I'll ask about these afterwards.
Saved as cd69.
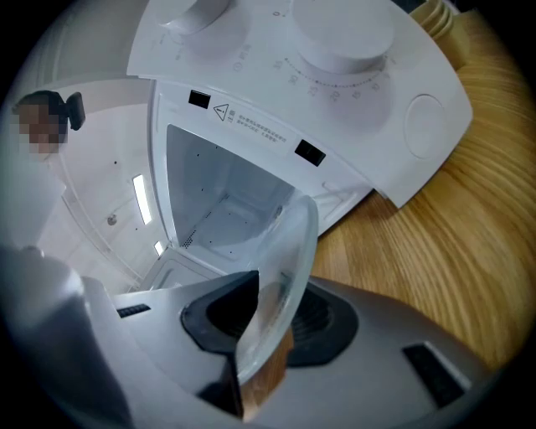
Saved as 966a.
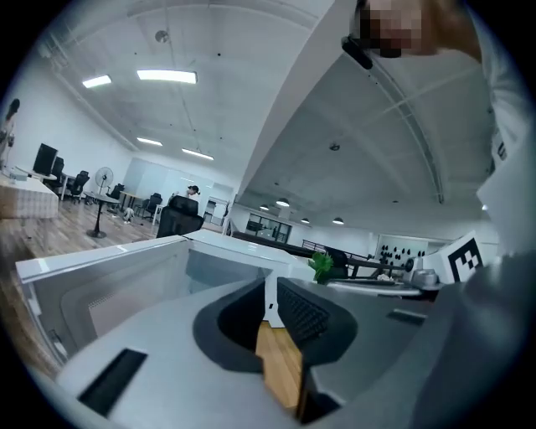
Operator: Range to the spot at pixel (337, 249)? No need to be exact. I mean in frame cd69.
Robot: 5 inches
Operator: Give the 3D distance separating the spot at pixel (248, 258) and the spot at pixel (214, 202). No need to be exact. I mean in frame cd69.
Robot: 8 inches
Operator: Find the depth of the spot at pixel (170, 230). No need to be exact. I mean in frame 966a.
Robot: 44 inches
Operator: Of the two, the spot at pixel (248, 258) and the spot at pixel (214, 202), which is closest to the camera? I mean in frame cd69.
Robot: the spot at pixel (248, 258)
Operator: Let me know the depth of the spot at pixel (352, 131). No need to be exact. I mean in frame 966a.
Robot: 64 inches
